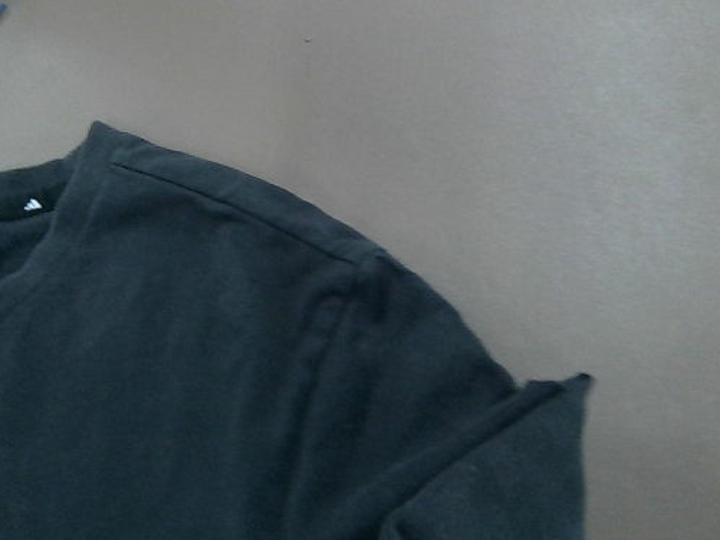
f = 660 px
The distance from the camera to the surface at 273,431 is 24.0 cm.
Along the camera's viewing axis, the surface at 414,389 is 23.8 cm out.
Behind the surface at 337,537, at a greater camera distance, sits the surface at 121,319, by 4.5 cm.
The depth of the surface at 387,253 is 25.9 cm.
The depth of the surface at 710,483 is 21.3 cm.
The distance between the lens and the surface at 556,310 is 24.1 cm.
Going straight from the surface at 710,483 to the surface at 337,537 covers 11.9 cm.
